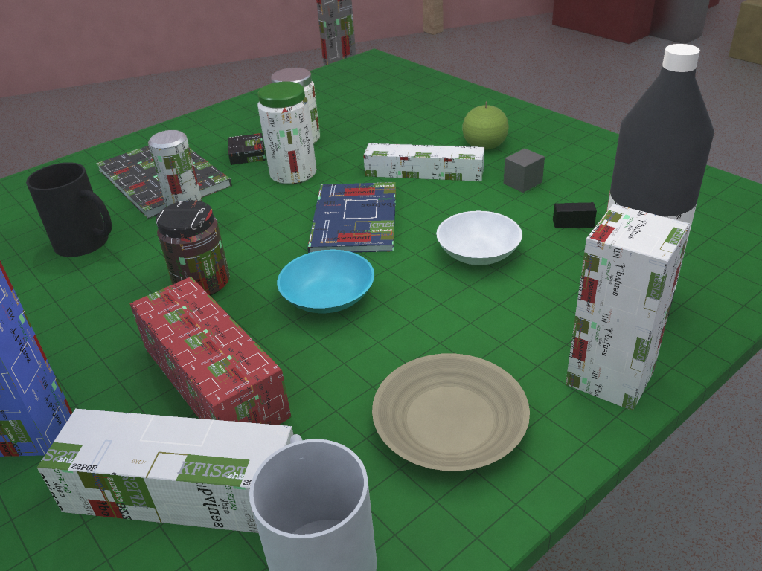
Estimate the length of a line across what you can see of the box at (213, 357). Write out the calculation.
Real size ~ 9.7 cm
Edges: (175, 387), (246, 333)
Apparent size = sqrt((246 - 175)**2 + (387 - 333)**2) = 89 px
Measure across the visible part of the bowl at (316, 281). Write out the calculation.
Real size ~ 11.8 cm
Edges: (277, 281), (372, 281)
Apparent size = 372 - 277 = 95 px
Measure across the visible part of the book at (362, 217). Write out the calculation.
Real size ~ 11.8 cm
Edges: (313, 218), (395, 217)
Apparent size = sqrt((395 - 313)**2 + (218 - 217)**2) = 82 px
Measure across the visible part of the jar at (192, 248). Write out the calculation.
Real size ~ 7.2 cm
Edges: (163, 255), (221, 242)
Apparent size = sqrt((221 - 163)**2 + (255 - 242)**2) = 59 px
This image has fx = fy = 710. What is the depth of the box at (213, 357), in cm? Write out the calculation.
Distance = focal length * real size / apparent size = 710 * 9.7 / 89 = 77.4 cm
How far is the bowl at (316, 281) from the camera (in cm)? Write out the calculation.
Distance = focal length * real size / apparent size = 710 * 11.8 / 95 = 88.2 cm
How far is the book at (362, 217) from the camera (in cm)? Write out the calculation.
Distance = focal length * real size / apparent size = 710 * 11.8 / 82 = 102.2 cm
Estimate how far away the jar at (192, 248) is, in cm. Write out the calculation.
Distance = focal length * real size / apparent size = 710 * 7.2 / 59 = 86.6 cm
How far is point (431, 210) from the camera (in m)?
1.05
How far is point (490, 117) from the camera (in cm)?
114.3
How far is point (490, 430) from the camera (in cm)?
70.5
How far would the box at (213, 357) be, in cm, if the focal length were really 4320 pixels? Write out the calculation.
Distance = focal length * real size / apparent size = 4320 * 9.7 / 89 = 470.8 cm
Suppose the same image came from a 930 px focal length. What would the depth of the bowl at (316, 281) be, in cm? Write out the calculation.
Distance = focal length * real size / apparent size = 930 * 11.8 / 95 = 115.5 cm
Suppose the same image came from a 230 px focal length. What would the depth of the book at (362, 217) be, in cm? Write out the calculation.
Distance = focal length * real size / apparent size = 230 * 11.8 / 82 = 33.1 cm
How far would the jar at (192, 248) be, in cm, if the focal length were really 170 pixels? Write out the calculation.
Distance = focal length * real size / apparent size = 170 * 7.2 / 59 = 20.7 cm
